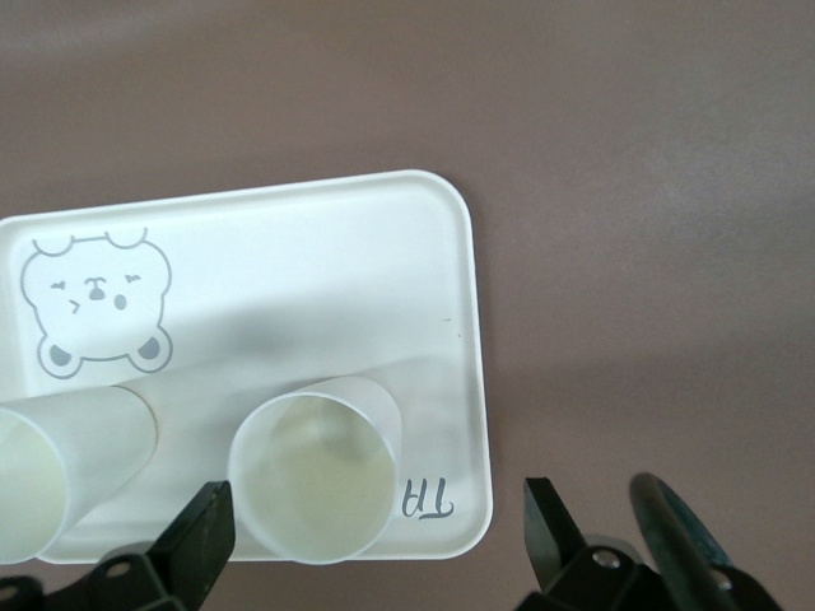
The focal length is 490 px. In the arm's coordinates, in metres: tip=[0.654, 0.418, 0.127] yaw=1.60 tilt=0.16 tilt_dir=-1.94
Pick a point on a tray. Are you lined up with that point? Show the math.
Tray: pixel (250, 295)
Going straight down, the gripper lands at: (422, 398)
Gap right in the picture ~ -0.103 m
Gap up in the picture ~ 0.061 m
Picture right, in the arm's axes = (cos(yaw), sin(yaw)) = (cos(1.60), sin(1.60)) = (-0.029, 1.000)
Picture up, in the arm's axes = (-sin(yaw), cos(yaw)) = (-1.000, -0.029)
Move = gap right * picture right + gap up * picture up = -0.103 * (-0.029, 1.000) + 0.061 * (-1.000, -0.029) = (-0.058, -0.105) m
Goal = tip + move = (0.654, 0.418) + (-0.058, -0.105) = (0.596, 0.313) m
Distance to move = sqrt((-0.058)**2 + (-0.105)**2) = 0.120 m
Lined up (within 0.02 m)? 0.120 >= 0.02, so no
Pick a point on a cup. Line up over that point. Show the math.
Cup: pixel (315, 452)
Going straight down, the gripper lands at: (422, 398)
Gap right in the picture ~ -0.062 m
Gap up in the picture ~ -0.029 m
Picture right, in the arm's axes = (cos(yaw), sin(yaw)) = (cos(1.60), sin(1.60)) = (-0.029, 1.000)
Picture up, in the arm's axes = (-sin(yaw), cos(yaw)) = (-1.000, -0.029)
Move = gap right * picture right + gap up * picture up = -0.062 * (-0.029, 1.000) + (-0.029) * (-1.000, -0.029) = (0.031, -0.061) m
Goal = tip + move = (0.654, 0.418) + (0.031, -0.061) = (0.685, 0.357) m
Distance to move = sqrt(0.031**2 + (-0.061)**2) = 0.068 m
Lined up already (within 0.02 m)? 0.068 >= 0.02, so no
